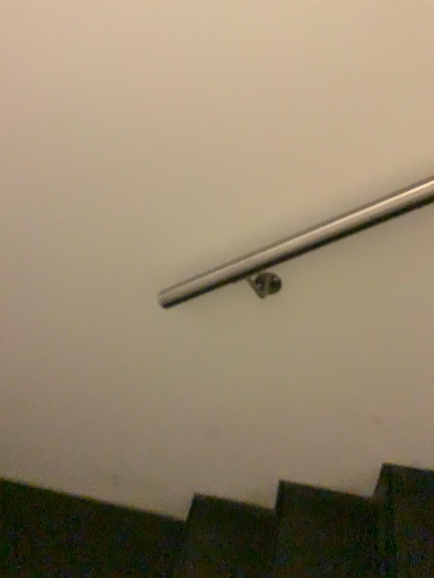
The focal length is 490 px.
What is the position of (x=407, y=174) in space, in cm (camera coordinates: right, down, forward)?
(34, -19, 87)

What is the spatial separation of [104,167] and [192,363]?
54 centimetres

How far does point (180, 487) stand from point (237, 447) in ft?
1.07

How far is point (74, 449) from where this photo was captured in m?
1.60

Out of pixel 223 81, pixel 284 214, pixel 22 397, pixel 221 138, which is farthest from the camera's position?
pixel 22 397

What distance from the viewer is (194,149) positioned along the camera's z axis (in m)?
0.93

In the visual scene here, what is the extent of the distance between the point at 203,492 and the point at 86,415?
1.52 ft

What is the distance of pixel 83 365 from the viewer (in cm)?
135

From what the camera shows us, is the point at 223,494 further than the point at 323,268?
Yes

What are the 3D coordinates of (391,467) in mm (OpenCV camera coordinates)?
(470, 496, 1311)

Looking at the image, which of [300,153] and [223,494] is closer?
[300,153]

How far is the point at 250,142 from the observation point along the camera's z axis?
35.3 inches

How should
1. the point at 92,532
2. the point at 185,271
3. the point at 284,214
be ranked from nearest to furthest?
the point at 284,214, the point at 185,271, the point at 92,532

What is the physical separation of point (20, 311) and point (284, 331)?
2.27 ft

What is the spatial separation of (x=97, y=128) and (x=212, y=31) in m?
0.29

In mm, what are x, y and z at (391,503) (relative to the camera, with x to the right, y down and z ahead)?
(457, 577, 1276)

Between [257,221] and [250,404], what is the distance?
0.54 meters

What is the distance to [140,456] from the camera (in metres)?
1.54

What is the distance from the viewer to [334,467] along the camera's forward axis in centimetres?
137

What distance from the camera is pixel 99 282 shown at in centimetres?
117

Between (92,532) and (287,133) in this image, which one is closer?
(287,133)

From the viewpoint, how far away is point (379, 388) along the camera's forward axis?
1169 mm

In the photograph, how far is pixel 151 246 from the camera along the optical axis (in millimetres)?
1082
